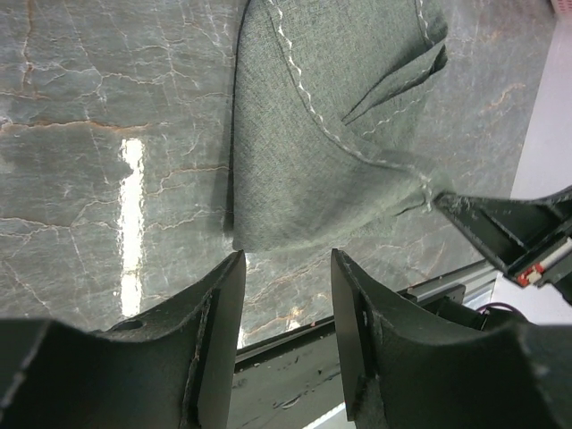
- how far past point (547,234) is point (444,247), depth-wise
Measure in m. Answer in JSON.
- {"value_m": 0.279}
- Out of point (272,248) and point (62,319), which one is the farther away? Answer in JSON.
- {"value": "point (272,248)"}
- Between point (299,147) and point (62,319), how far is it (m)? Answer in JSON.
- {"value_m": 0.202}
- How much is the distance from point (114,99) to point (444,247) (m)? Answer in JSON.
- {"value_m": 0.512}
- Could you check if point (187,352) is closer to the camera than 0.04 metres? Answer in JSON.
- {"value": false}
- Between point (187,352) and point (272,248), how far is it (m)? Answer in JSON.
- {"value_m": 0.217}
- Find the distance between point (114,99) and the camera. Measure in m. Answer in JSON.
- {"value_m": 0.197}
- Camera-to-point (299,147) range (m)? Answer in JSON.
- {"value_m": 0.285}
